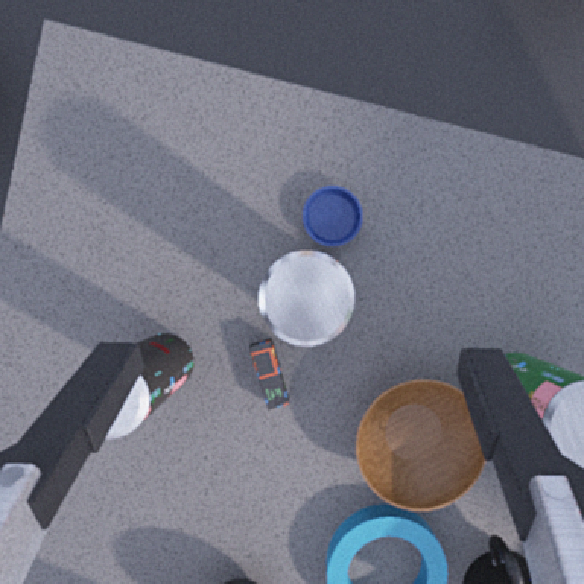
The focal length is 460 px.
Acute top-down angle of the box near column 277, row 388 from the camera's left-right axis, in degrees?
74
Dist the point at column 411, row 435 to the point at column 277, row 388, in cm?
13.8
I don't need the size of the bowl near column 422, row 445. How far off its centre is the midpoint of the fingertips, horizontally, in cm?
16.8
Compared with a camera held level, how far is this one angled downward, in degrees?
87
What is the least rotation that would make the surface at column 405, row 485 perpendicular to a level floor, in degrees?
44
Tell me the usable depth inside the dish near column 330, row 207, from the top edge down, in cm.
1.1
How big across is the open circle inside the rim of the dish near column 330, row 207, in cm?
5.0
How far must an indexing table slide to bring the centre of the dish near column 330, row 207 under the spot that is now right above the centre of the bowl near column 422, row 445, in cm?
21.9
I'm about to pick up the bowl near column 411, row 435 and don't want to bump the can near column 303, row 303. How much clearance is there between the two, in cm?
7.8
